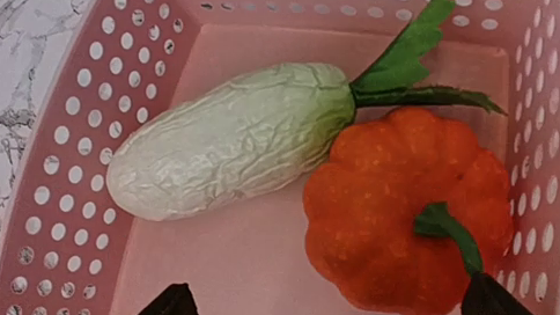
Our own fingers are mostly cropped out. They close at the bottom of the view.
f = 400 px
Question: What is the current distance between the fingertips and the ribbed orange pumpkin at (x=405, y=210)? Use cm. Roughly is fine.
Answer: Approximately 5 cm

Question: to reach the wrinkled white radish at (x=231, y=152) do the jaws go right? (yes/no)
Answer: No

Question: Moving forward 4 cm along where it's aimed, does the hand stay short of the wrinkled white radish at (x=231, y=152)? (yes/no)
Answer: Yes

